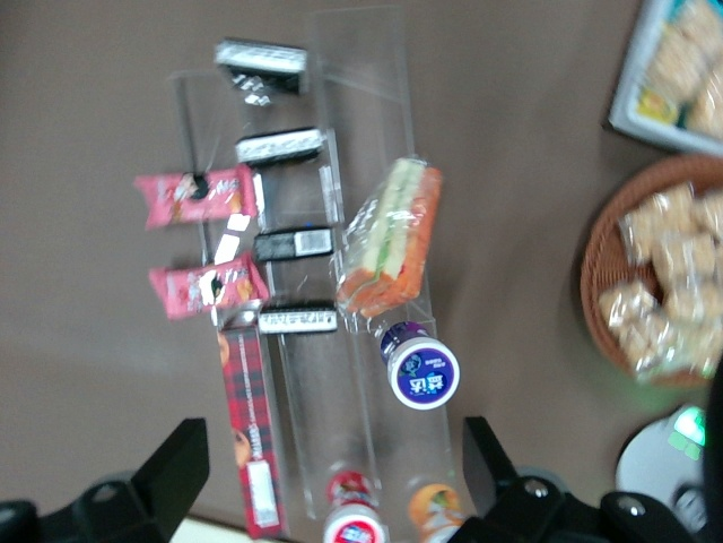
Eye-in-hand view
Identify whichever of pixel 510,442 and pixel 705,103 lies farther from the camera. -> Pixel 510,442
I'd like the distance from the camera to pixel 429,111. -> Approx. 54.1 centimeters
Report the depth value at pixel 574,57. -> Approx. 54.7 centimeters
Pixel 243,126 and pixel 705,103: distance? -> Approx. 54.9 centimeters
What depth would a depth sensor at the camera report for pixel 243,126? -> Approx. 52.2 centimeters
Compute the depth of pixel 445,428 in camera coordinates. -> Approx. 58.0 centimeters
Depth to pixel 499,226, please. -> Approx. 56.7 centimeters
